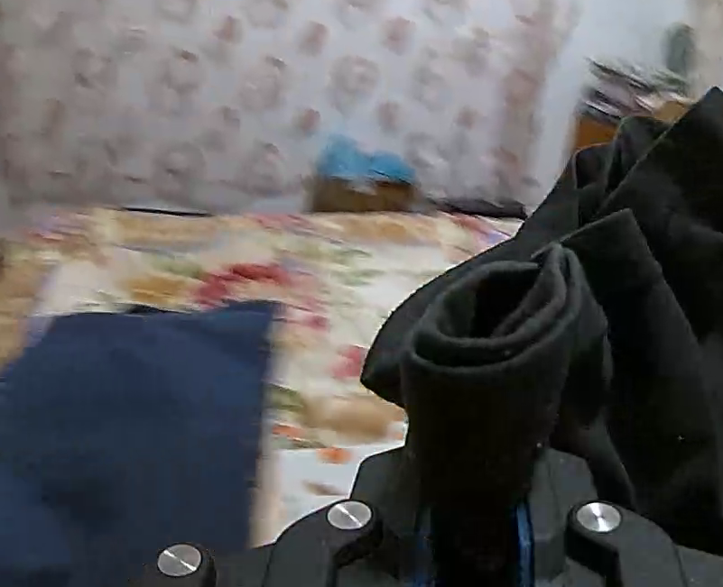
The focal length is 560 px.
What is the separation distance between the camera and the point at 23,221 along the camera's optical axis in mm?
1810

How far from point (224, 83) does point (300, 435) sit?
142.3 cm

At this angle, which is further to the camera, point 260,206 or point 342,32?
point 260,206

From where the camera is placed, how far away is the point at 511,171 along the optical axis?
2.059 m

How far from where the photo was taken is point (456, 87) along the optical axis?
188.6cm

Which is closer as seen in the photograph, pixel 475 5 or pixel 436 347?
pixel 436 347

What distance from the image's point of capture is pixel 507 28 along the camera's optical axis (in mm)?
1800

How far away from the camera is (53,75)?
1.600 meters

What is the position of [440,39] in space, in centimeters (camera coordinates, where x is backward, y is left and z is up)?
(-179.3, -24.9, 88.6)

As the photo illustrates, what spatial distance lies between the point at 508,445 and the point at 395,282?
102.3cm

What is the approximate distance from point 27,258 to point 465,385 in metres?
1.162

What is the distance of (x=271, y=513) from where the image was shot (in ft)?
1.089

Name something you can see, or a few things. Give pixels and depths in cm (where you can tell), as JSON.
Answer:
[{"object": "floral sheet", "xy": [346, 283], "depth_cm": 107.1}, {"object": "folded dark blue garment", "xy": [111, 463]}, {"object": "small black garment", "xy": [680, 301]}]

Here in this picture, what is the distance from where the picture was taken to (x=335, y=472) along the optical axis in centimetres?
37.1

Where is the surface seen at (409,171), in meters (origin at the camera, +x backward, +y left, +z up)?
(-1.935, -0.162, 0.428)

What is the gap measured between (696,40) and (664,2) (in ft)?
0.990

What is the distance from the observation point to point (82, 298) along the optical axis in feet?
2.989

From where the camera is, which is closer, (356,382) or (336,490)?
(336,490)
